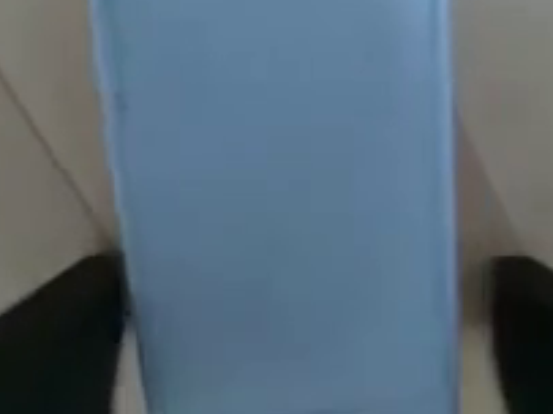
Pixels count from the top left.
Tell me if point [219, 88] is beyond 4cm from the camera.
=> Yep.
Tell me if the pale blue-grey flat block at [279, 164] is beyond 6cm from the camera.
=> Yep.
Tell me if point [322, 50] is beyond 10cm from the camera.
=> Nope.
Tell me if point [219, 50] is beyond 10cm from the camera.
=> Nope.
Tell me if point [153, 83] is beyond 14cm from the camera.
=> Nope.
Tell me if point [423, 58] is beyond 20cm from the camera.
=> Nope.
